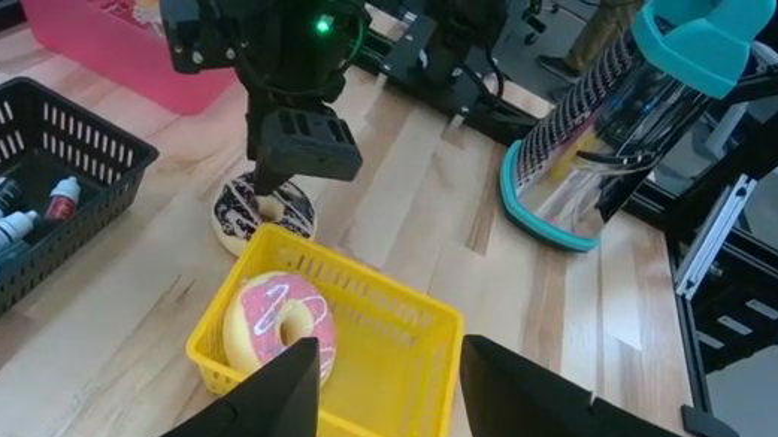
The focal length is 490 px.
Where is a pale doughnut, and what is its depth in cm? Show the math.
Location: (278, 313)
Endpoints: (224, 318), (335, 331)
Size in pixels = √((335 - 224)² + (331 - 318)²) = 112 px
Real size ≈ 7.1 cm
Distance from the camera = focal length · real size / size in pixels = 490 · 7.1 / 112 = 31.1 cm
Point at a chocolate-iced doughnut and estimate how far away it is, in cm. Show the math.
Location: (245, 209)
Endpoints: (212, 221), (306, 198)
Size in pixels = √((306 - 212)² + (221 - 198)²) = 97 px
Real size ≈ 7.8 cm
Distance from the camera = focal length · real size / size in pixels = 490 · 7.8 / 97 = 39.4 cm
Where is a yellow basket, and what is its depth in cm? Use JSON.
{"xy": [387, 390], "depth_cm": 34.8}
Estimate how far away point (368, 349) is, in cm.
36.2
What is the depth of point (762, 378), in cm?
180.3
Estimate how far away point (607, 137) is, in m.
0.444
